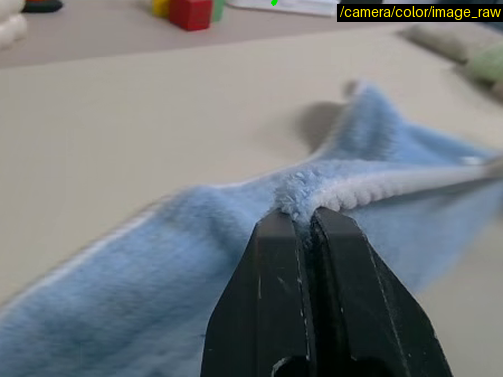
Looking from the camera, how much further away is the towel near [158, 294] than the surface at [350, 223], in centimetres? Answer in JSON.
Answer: {"answer_cm": 12.7}
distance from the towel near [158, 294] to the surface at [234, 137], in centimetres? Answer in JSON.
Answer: {"answer_cm": 18.2}
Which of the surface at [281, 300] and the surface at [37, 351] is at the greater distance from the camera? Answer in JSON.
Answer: {"answer": "surface at [37, 351]"}
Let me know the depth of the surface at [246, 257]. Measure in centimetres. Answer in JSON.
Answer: {"answer_cm": 7.6}
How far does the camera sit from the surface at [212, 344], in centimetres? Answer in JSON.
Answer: {"answer_cm": 6.2}
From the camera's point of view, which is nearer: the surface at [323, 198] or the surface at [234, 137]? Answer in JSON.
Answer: {"answer": "surface at [323, 198]"}
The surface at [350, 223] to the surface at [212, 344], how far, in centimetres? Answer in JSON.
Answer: {"answer_cm": 3.5}
